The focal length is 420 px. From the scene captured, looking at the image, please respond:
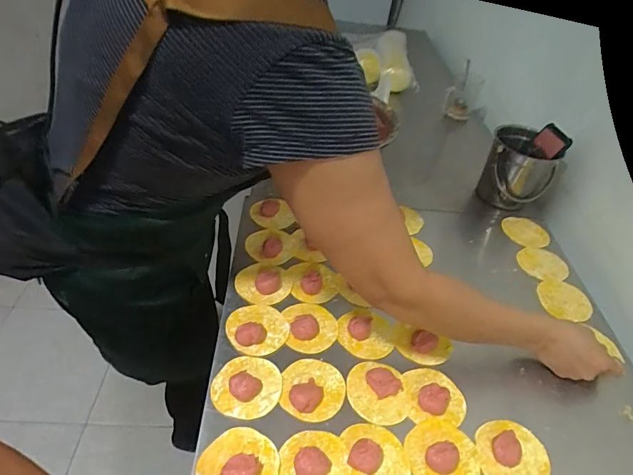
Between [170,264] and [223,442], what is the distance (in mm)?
232

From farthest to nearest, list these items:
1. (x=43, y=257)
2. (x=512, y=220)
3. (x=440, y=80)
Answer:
(x=440, y=80)
(x=512, y=220)
(x=43, y=257)

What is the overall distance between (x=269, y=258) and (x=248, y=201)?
4.90 inches

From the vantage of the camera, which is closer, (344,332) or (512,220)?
(344,332)

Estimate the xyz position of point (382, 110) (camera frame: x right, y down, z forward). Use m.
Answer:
(0.129, -0.249, 0.822)

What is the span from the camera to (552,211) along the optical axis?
84.9 centimetres

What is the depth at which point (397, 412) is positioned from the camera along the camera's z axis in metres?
0.525

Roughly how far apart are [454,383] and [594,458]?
17.8cm

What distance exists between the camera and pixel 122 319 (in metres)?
0.611

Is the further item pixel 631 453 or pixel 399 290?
pixel 631 453

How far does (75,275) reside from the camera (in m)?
0.525

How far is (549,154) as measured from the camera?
76.6cm

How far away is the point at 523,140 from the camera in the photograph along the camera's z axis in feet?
2.682

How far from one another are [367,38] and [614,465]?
1076 mm

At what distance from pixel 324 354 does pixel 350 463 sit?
142mm

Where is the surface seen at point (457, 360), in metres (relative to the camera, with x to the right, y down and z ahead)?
(0.201, 0.174, 0.596)

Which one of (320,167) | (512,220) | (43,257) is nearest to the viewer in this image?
(320,167)

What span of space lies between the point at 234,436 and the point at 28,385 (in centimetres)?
124.0

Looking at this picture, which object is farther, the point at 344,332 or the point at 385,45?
the point at 385,45

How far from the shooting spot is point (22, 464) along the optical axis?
0.298m

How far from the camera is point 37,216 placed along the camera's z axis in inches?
19.89

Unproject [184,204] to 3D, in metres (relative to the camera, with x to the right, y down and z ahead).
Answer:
(-0.154, -0.039, 0.490)

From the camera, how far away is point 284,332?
1.932ft
